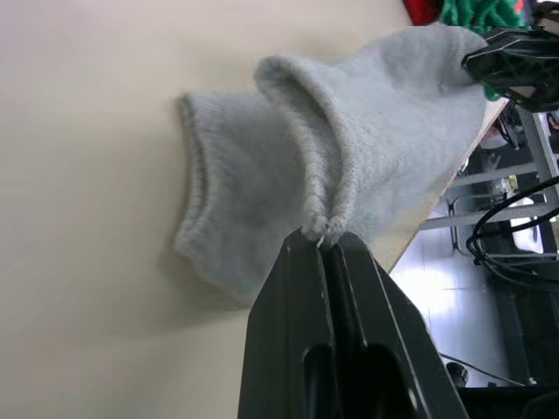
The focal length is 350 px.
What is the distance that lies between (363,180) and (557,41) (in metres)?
0.192

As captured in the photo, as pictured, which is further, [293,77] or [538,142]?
[538,142]

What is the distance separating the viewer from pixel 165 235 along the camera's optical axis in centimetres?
12.3

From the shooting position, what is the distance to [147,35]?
13.2 cm

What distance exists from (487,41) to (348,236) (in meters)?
0.186

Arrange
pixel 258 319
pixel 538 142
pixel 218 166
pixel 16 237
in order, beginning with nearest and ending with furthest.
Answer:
pixel 258 319 → pixel 16 237 → pixel 218 166 → pixel 538 142

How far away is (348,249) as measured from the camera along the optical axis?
0.244 ft

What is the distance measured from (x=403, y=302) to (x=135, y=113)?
0.359 ft

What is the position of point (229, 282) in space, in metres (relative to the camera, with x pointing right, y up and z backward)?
(-0.019, -0.028, -0.132)

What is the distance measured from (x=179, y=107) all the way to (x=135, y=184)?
3.7cm

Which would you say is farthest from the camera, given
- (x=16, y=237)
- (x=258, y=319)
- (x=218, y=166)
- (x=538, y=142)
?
(x=538, y=142)

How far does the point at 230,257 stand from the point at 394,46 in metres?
0.134

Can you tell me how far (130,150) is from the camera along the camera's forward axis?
120mm

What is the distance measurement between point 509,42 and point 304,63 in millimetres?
168

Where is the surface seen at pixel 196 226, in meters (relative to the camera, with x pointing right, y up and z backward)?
(-0.031, -0.007, -0.129)

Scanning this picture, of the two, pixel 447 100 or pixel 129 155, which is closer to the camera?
pixel 129 155

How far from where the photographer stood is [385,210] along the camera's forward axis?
12.2 centimetres

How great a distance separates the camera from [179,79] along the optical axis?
0.137m

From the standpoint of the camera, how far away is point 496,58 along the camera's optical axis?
193 millimetres

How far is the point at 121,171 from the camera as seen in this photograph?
11.7 cm

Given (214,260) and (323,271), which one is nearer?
(323,271)

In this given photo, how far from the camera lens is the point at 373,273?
0.069 metres

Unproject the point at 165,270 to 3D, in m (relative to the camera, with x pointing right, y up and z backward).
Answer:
(-0.040, -0.022, -0.120)
